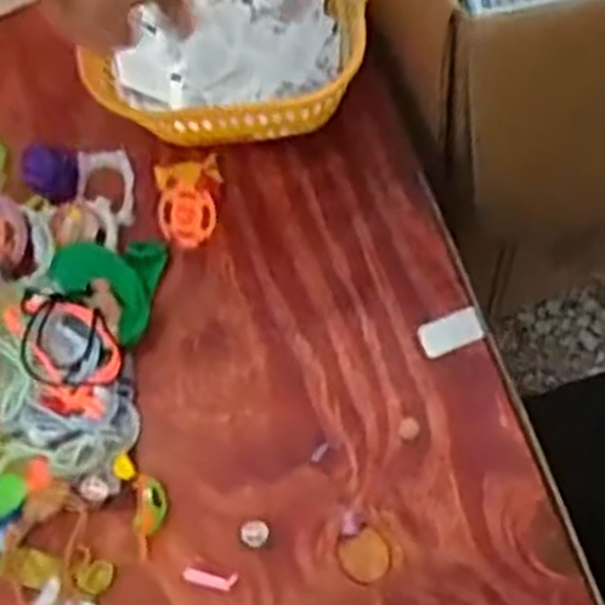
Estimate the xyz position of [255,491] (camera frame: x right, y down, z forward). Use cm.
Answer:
(-2.2, 9.1, 40.9)

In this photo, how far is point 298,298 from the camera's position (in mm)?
443

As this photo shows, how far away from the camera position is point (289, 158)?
0.473 metres

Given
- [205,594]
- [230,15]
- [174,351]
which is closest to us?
[205,594]

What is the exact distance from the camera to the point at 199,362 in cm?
43.5

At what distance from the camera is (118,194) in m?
0.490

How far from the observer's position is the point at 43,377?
1.392 feet

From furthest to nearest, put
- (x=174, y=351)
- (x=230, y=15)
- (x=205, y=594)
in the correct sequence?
(x=230, y=15)
(x=174, y=351)
(x=205, y=594)

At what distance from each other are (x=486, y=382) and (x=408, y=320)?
0.051 m

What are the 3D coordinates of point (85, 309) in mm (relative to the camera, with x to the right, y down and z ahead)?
(-103, 5, 436)

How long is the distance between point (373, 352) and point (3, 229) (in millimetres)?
196

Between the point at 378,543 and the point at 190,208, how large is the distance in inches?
7.78

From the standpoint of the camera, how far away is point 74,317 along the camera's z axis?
1.432 feet

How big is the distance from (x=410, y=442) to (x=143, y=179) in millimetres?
203

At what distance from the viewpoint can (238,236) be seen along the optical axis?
458mm

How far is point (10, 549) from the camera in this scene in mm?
412

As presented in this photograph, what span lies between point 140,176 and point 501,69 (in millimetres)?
201

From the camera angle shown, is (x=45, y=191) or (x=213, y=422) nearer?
(x=213, y=422)

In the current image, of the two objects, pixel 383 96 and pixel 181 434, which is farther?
pixel 383 96

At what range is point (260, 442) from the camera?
1.368ft

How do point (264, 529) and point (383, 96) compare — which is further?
point (383, 96)

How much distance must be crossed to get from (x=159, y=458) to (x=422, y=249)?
169mm

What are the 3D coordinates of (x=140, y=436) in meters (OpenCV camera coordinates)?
(-0.079, 0.067, 0.429)
